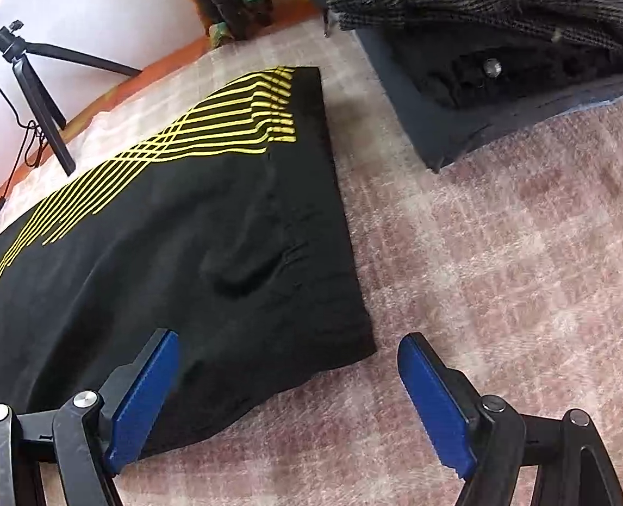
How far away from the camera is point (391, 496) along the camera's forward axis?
0.306 feet

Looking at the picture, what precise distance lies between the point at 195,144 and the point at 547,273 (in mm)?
194

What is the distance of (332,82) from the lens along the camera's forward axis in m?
0.196

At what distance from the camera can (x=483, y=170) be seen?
138 millimetres

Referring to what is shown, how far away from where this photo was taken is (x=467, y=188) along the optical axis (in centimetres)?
13.7

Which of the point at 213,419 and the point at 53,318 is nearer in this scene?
the point at 213,419

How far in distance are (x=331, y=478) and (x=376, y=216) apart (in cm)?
10.9

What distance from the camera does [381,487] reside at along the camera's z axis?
0.096m

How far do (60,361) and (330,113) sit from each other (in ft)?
0.735

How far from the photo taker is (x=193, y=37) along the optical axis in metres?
0.331

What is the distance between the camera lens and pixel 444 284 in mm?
123

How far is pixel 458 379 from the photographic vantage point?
0.084 meters

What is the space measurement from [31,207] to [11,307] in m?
0.121

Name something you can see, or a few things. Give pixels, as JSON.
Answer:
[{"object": "small tripod", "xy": [38, 82]}]

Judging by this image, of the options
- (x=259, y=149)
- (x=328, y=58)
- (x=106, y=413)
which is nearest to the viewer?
(x=106, y=413)

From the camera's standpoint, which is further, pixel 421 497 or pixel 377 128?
pixel 377 128

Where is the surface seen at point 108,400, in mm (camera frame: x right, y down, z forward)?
(-52, 39, 69)

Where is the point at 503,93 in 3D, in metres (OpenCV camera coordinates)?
(0.080, -0.063, 0.109)
